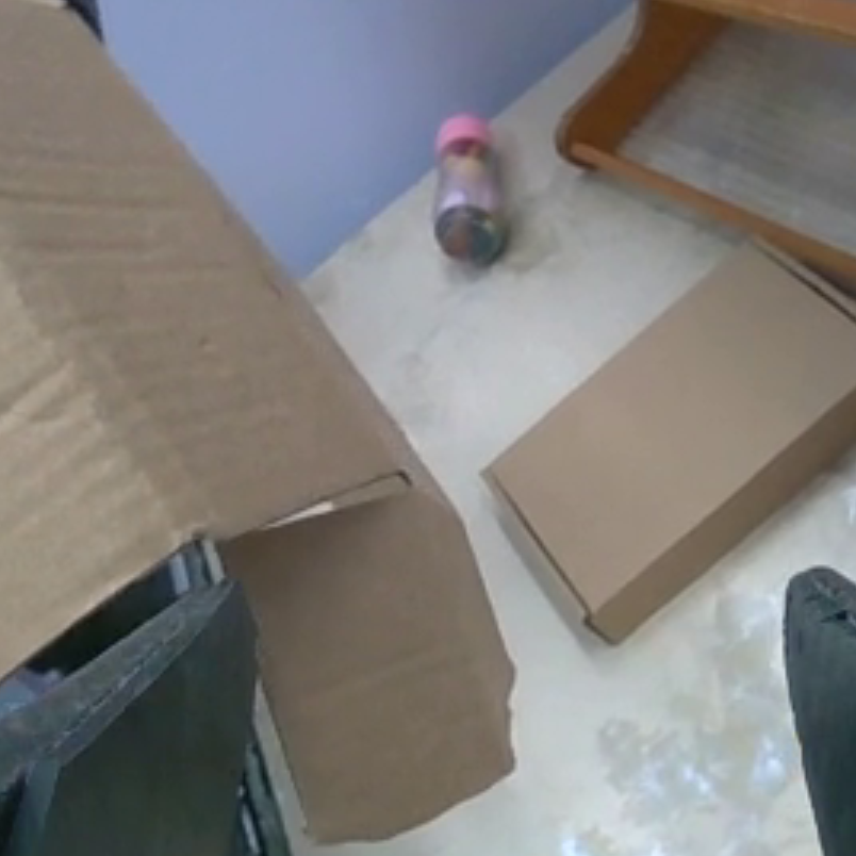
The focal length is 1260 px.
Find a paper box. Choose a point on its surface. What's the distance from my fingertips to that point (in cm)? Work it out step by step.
Where the fingertips would meet: at (509, 575), depth ≈ 15.0 cm
Paper box: at (758, 378), depth ≈ 63.4 cm
Forward = object depth - fingertip depth = 63.4 - 15.0 = 48.4 cm
Right of the fingertips ≈ 12.2 cm
Down from the fingertips ≈ -4.8 cm
Distance = sqrt(forward^2 + right^2 + down^2) = sqrt(48.4^2 + 12.2^2 + (-4.8)^2) = 50.1 cm
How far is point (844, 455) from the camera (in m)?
0.620
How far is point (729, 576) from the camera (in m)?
0.618
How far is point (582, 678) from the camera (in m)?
0.632
